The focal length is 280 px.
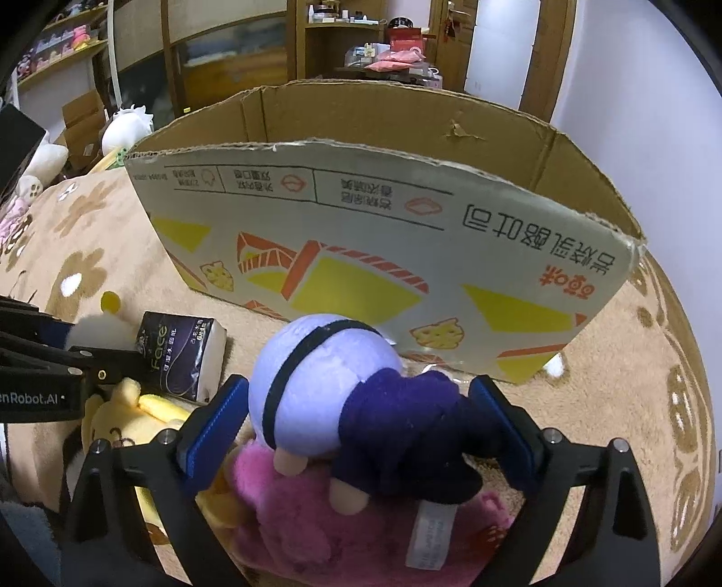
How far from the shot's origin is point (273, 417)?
8.3 cm

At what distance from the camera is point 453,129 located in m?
0.166

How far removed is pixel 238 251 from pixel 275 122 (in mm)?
152

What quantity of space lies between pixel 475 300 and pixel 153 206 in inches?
6.55

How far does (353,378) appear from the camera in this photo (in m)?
0.087

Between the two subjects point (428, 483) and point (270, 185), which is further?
point (270, 185)

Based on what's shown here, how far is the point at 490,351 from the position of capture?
0.120m

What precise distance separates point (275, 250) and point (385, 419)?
0.080m

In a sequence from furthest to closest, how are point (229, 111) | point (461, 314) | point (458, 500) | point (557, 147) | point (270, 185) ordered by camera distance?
point (229, 111), point (557, 147), point (461, 314), point (270, 185), point (458, 500)

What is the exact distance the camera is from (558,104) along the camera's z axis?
3.771ft

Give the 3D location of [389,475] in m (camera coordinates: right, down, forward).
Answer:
(0.008, 0.049, 0.066)

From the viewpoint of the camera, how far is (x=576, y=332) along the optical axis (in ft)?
0.301

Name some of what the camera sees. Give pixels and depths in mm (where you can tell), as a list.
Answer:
- open cardboard box (369, 234): 91 mm
- purple-robed doll (361, 397): 81 mm
- pink plush (316, 519)

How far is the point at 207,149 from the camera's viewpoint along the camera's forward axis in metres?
0.079

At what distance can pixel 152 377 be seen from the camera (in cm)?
11.7

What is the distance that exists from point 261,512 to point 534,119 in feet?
0.863

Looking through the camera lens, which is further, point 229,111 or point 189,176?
point 229,111

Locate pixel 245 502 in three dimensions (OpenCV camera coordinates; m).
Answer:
(-0.045, 0.079, 0.080)
